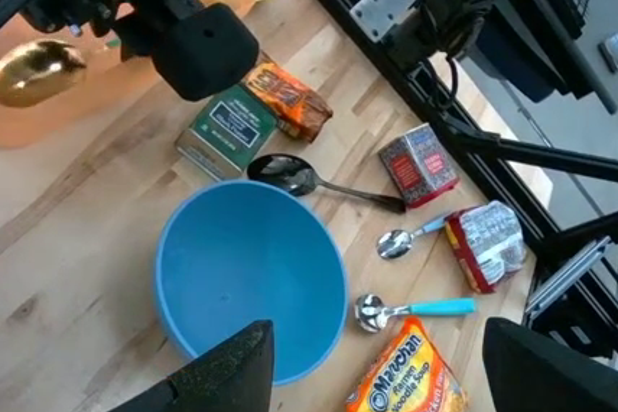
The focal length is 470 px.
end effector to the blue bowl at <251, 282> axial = 26.7 cm
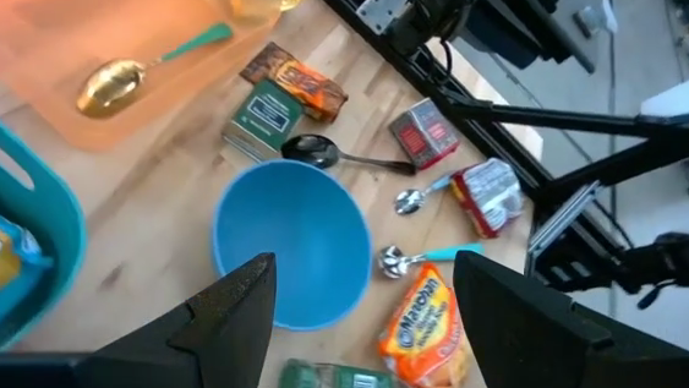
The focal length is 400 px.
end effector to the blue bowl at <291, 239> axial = 26.9 cm
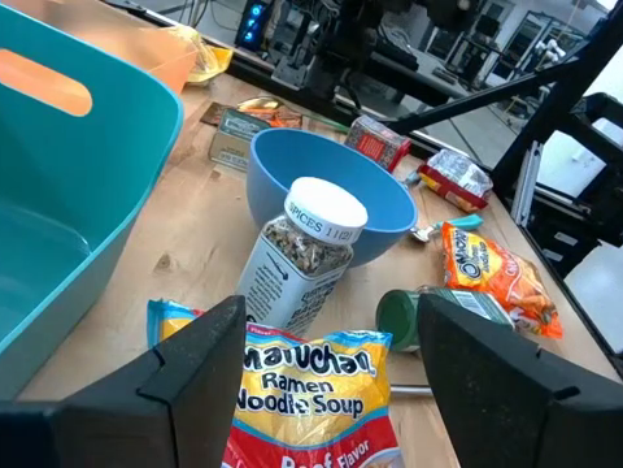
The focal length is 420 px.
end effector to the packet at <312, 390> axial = 5.9 cm
